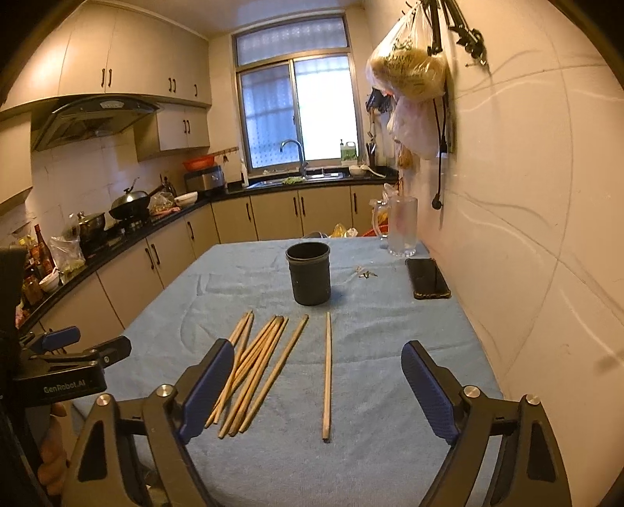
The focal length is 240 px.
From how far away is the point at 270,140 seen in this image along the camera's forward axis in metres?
2.063

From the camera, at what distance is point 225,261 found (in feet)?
2.220

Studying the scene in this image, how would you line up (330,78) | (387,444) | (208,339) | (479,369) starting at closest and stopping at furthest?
1. (387,444)
2. (479,369)
3. (208,339)
4. (330,78)

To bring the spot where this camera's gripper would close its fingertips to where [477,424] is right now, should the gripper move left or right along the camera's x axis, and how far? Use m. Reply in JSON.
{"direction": "right", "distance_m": 0.050}

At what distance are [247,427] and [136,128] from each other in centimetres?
217.4

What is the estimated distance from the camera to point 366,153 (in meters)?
1.855

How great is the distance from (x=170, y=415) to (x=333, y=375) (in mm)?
273

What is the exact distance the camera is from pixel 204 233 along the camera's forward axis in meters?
1.669

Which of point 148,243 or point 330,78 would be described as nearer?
point 148,243

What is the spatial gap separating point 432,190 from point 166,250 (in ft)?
4.759

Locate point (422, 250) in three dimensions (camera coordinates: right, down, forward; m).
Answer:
(0.301, -0.072, 0.630)

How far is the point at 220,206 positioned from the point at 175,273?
2.183 ft

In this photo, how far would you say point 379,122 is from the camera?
63.07 inches

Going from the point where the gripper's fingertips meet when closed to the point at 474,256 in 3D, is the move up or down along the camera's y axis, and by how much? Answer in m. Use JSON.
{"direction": "up", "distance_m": 0.088}

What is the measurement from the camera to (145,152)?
134.9cm

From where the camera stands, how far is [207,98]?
1.670 meters

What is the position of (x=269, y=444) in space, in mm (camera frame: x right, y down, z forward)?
(-53, 190, 218)

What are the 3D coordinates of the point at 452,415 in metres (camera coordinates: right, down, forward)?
(0.046, 0.048, 0.062)

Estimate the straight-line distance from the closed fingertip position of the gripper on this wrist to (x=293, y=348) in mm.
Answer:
244

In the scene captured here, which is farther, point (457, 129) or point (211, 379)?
point (457, 129)

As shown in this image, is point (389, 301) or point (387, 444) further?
point (389, 301)

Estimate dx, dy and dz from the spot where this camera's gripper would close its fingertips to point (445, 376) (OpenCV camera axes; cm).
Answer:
(5.0, 0.4, -4.9)

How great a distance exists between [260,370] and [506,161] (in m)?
0.585

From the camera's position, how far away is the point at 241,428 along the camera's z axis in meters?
0.233

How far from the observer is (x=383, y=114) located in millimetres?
1474

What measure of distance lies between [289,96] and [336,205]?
51.42 inches

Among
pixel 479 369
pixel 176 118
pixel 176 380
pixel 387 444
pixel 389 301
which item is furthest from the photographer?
pixel 176 118
